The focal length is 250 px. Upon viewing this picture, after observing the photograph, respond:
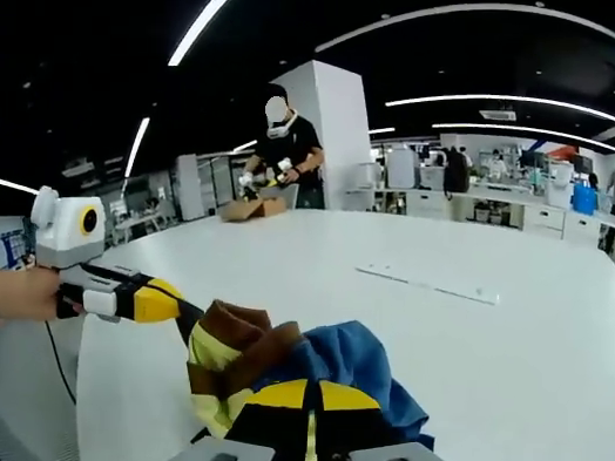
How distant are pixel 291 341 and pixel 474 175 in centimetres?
566.4

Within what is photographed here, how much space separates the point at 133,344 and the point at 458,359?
473 mm

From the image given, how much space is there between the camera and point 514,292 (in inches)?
12.82

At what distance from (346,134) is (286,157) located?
64.03 inches

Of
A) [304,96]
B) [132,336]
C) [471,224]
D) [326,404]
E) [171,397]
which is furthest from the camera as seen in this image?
[304,96]

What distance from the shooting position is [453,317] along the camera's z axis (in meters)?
0.30

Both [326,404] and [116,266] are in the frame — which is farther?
[116,266]

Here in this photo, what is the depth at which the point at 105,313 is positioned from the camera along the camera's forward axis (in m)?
0.15

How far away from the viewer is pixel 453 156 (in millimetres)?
1870

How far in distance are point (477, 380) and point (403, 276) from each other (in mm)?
282

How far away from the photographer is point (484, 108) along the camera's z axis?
414.1 centimetres

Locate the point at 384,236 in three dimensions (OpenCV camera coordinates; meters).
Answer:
(0.238, 0.015, 0.746)

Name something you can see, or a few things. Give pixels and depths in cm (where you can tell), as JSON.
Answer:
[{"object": "cardboard box", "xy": [251, 208], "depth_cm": 131.5}, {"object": "garment", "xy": [333, 359]}]

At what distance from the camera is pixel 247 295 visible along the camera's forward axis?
1.479 feet

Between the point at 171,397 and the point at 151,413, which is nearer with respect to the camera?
the point at 151,413

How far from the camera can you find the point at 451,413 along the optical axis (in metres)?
0.15

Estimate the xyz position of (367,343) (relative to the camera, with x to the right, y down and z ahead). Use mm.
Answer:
(54, 98, 197)

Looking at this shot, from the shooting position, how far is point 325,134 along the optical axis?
2.72 meters
